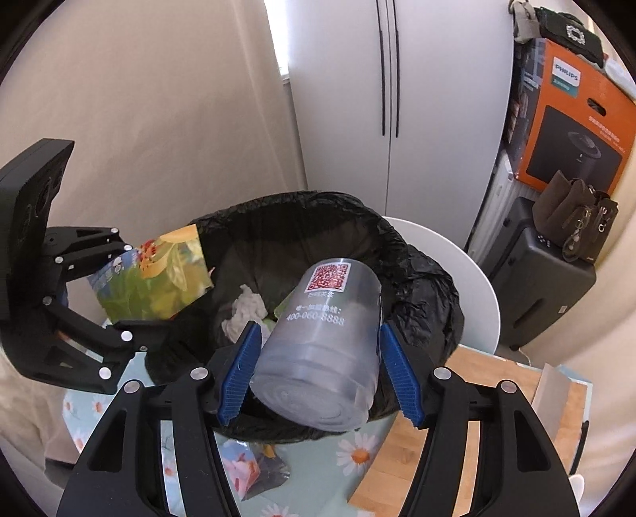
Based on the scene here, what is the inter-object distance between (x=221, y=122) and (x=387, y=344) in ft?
2.398

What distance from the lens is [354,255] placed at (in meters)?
0.273

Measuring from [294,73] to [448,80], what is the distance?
0.697m

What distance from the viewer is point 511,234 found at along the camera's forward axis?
25.94 inches

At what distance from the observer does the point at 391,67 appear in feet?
2.347

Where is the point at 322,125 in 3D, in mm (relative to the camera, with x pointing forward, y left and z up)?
(1091, -29, 697)

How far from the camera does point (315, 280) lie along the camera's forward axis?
128 mm

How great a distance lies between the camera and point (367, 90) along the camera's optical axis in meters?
0.847

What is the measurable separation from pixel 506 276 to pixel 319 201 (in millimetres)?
761

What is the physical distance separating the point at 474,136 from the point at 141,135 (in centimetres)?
115.3

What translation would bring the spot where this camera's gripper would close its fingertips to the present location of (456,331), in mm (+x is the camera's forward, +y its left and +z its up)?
(12, -93, -8)

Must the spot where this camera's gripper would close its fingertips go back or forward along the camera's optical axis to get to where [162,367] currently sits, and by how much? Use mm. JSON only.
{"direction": "forward", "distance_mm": 25}

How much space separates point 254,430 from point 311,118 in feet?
4.200

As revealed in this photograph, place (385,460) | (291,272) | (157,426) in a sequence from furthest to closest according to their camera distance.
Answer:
(291,272)
(385,460)
(157,426)

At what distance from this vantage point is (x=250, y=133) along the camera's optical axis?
0.705 metres

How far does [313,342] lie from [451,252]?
31.8cm

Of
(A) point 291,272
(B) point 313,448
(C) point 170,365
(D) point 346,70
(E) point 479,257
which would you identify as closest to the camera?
(C) point 170,365

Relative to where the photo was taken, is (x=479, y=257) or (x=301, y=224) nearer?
(x=301, y=224)

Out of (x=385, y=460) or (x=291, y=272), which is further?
(x=291, y=272)

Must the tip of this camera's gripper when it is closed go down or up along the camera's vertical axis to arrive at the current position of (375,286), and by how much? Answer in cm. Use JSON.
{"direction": "up", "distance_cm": 2.4}

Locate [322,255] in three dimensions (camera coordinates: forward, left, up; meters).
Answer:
(0.315, -0.008, 0.012)

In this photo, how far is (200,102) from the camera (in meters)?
0.499

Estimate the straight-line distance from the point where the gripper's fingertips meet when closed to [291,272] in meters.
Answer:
0.225

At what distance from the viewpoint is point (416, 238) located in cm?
36.5

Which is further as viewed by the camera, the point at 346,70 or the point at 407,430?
the point at 346,70

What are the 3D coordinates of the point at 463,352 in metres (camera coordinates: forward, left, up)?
(0.279, -0.202, -0.120)

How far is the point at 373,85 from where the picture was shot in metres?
0.818
